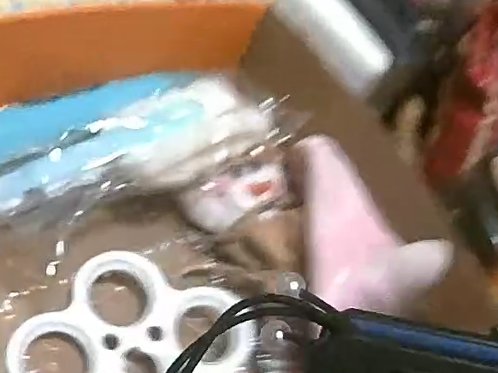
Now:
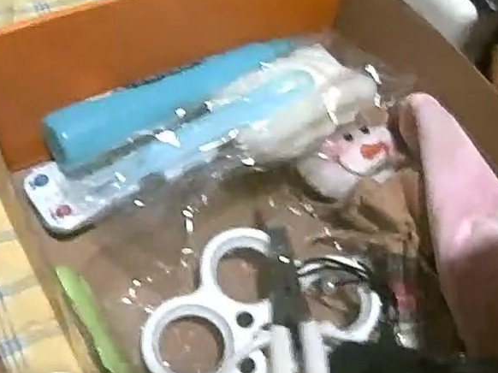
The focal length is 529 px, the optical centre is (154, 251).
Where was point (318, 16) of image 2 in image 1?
[226, 51]
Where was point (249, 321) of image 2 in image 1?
[115, 343]
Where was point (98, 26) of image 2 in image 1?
[2, 40]
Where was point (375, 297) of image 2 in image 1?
[246, 331]
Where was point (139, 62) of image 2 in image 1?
[38, 78]
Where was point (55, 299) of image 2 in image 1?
out of view
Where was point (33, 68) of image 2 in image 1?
out of view
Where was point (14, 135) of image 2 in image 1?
out of view
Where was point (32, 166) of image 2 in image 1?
out of view
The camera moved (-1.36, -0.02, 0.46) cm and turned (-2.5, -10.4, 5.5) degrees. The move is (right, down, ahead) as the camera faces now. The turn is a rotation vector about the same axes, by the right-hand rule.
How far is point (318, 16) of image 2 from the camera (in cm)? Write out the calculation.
In image 1: (226, 51)
Lens distortion: too large to triangulate
Estimated depth ≈ 29.2 cm
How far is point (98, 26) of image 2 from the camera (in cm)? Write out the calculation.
In image 1: (2, 40)
Lens distortion: too large to triangulate
Estimated depth ≈ 22.5 cm
